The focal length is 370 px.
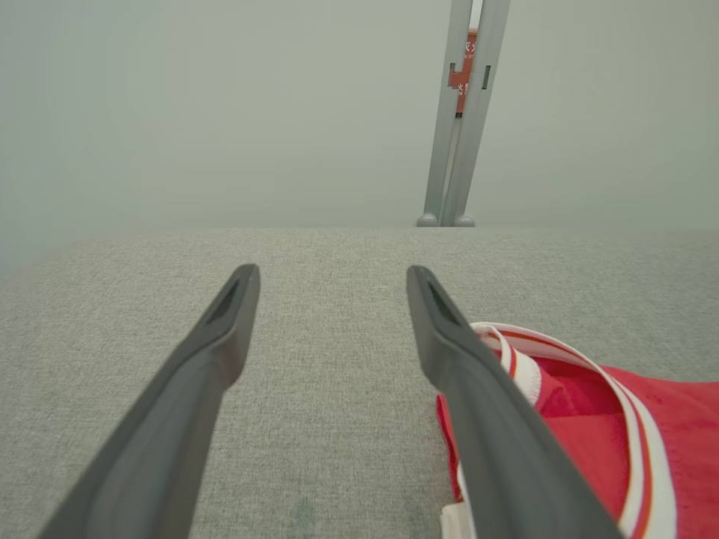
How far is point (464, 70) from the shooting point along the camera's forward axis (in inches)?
22.69

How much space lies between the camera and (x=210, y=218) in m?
0.684

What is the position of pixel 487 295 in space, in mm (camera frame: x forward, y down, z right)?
(290, 19, 98)

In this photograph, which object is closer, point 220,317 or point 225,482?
point 220,317

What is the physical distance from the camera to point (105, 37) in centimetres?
50.3

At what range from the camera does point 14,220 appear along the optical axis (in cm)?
65.3

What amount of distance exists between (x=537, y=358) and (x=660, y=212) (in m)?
0.724

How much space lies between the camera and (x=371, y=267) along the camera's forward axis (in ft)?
1.046

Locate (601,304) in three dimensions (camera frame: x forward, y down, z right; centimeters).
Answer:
(28.7, 2.5, 17.9)

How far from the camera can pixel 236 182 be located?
649 mm

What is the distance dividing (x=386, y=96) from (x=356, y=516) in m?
0.581

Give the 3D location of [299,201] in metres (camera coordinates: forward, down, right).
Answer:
(0.679, -0.131, -0.113)

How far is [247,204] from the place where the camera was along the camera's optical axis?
2.220ft

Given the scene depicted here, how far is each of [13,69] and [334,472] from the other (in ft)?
2.530

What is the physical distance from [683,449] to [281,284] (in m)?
0.244

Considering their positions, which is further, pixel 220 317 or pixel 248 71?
pixel 248 71

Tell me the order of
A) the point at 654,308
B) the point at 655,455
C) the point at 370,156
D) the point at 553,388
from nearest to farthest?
1. the point at 655,455
2. the point at 553,388
3. the point at 654,308
4. the point at 370,156

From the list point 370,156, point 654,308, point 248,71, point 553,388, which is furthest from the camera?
point 370,156

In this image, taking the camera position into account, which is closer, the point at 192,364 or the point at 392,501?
the point at 192,364

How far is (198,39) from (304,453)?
0.600m

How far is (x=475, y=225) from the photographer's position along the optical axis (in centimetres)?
72.2

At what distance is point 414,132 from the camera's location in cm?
62.5

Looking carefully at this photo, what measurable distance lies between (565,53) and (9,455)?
0.762m
